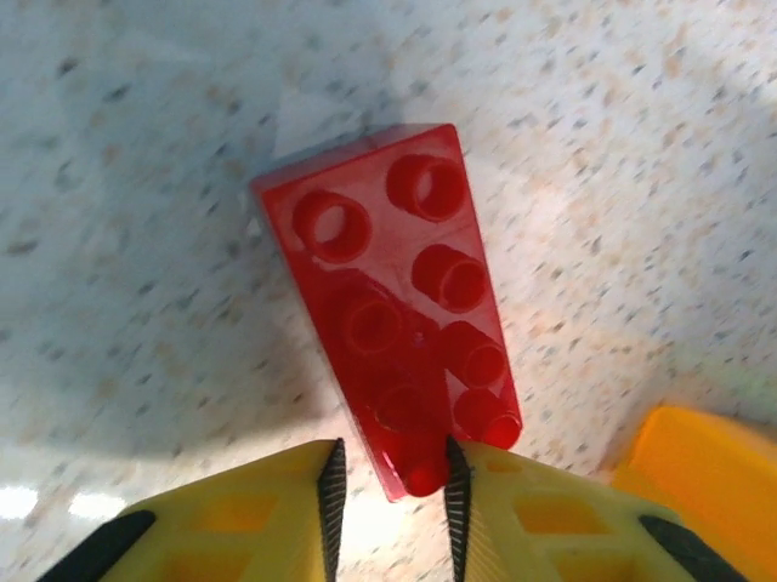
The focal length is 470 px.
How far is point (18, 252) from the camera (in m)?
0.073
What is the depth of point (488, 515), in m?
0.062
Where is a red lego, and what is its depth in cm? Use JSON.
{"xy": [373, 221], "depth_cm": 7.6}
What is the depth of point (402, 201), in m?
0.077
